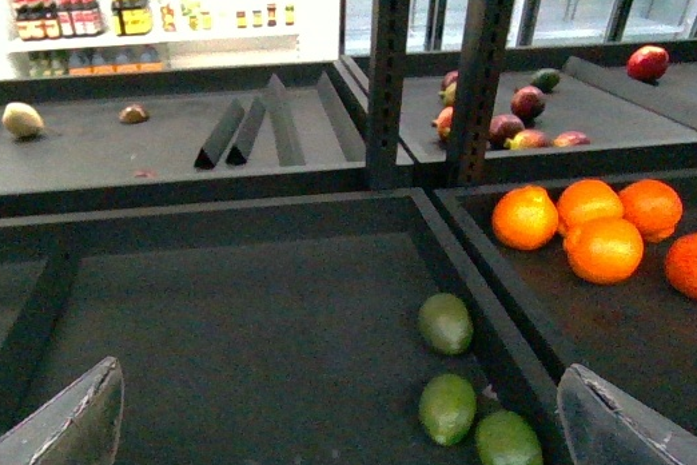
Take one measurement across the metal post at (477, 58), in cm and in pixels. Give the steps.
Physical size: about 6.1 cm
Edges: (461, 56), (502, 62)
Apparent size = sqrt((502 - 461)^2 + (62 - 56)^2) = 41 px
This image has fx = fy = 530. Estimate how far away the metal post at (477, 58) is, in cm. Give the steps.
Distance = focal length * physical size / apparent size = 530 * 6.1 / 41 = 78.9 cm
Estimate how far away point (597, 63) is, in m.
1.63
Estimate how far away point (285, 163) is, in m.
1.11
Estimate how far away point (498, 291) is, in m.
0.67
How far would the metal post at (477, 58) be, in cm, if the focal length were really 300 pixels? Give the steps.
Distance = focal length * physical size / apparent size = 300 * 6.1 / 41 = 44.6 cm
